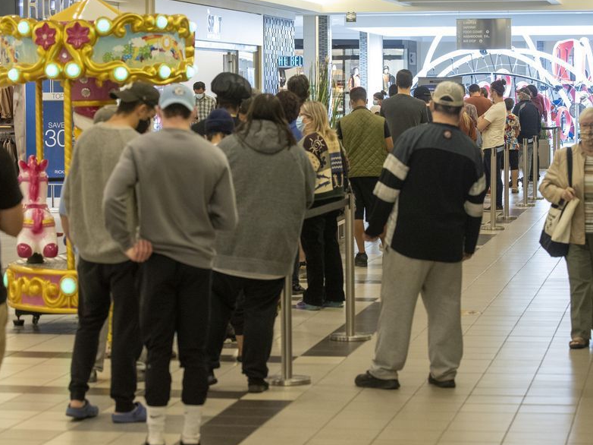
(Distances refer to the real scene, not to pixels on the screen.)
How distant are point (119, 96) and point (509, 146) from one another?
64.3 feet

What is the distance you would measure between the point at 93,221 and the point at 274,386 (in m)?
1.83

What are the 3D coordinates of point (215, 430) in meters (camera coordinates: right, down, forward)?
(-0.35, 0.89, 8.50)

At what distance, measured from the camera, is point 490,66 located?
58.1 metres

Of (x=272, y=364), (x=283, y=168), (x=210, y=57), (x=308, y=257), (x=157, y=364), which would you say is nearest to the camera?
(x=157, y=364)

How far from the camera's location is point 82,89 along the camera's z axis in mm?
12339

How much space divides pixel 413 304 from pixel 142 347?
1.57 metres

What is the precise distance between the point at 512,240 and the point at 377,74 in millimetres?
40856

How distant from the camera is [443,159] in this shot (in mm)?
9583

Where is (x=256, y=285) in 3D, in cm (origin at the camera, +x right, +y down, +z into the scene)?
(-19, 30, 940)

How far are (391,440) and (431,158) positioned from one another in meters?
1.83

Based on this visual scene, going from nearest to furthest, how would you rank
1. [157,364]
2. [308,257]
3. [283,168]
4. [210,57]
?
[157,364], [283,168], [308,257], [210,57]

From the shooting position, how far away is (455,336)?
9.85 m

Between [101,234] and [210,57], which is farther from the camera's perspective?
[210,57]

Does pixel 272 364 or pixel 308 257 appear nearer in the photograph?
pixel 272 364

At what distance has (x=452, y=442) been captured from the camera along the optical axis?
8188mm

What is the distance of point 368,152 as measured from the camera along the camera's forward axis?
1601 centimetres

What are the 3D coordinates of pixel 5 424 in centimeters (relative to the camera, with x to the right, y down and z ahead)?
(-129, 90, 880)

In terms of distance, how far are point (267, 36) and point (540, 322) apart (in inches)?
1047

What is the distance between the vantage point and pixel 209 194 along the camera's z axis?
7.67m

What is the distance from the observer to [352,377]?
1035 cm

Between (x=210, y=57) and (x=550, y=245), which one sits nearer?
(x=550, y=245)

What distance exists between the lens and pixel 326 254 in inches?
546
